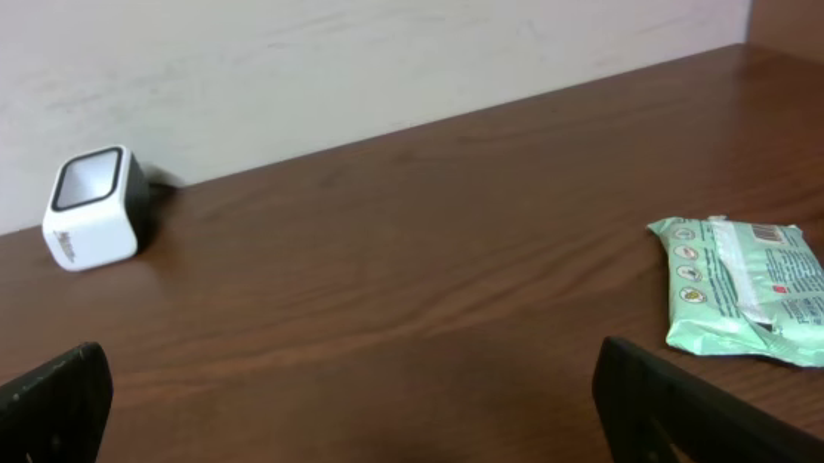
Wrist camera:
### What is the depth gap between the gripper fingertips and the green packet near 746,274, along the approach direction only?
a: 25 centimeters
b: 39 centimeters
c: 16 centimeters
c

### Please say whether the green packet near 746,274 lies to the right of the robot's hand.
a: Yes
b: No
a

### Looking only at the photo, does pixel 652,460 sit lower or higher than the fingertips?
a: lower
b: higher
a

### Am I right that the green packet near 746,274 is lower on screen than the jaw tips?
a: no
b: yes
a

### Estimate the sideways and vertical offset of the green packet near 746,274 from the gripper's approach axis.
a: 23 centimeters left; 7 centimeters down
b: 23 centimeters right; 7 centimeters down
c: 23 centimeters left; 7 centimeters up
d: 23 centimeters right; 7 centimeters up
b

